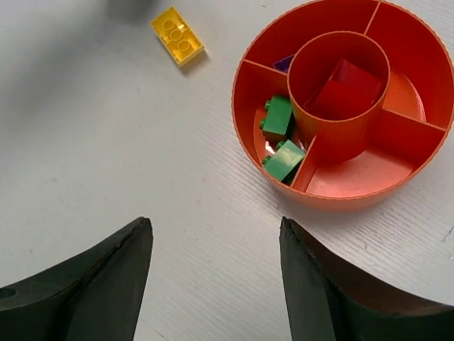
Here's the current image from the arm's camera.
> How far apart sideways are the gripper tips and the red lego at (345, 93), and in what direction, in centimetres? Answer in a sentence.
The off-center distance of the red lego at (345, 93) from the gripper centerline is 7.9 centimetres right.
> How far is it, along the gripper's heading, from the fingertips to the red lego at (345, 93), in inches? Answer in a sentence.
Only counting the approach direction, the red lego at (345, 93) is forward of the fingertip plane by 4.6 inches.
